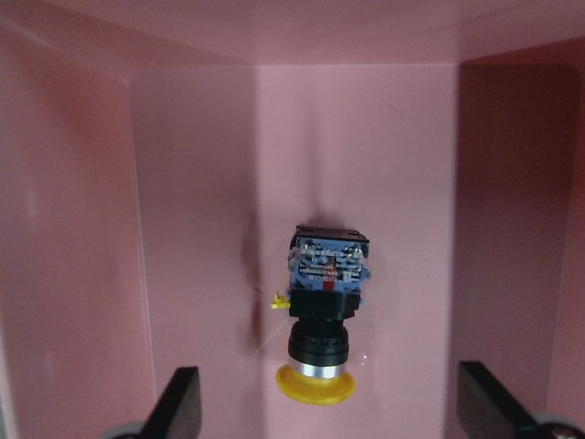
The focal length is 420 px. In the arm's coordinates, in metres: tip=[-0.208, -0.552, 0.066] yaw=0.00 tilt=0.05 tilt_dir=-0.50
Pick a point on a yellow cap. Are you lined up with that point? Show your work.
Yellow cap: at (309, 390)
Spot straight below the gripper: (318, 341)
Gap right in the picture ≈ -0.005 m
Gap up in the picture ≈ -0.023 m
Picture right, in the arm's axes = (cos(yaw), sin(yaw)) = (cos(0.00), sin(0.00)) = (1.000, 0.000)
Picture up, in the arm's axes = (-sin(yaw), cos(yaw)) = (0.000, 1.000)
Move = gap right × picture right + gap up × picture up = -0.005 × (1.000, 0.000) + (-0.023) × (0.000, 1.000) = (-0.005, -0.023) m
New position = tip + move = (-0.208, -0.552) + (-0.005, -0.023) = (-0.213, -0.575) m
Distance to move = √((-0.005)² + (-0.023)²) = 0.024 m
Lined up (within 0.02 m)? 0.024 ≥ 0.02, so no
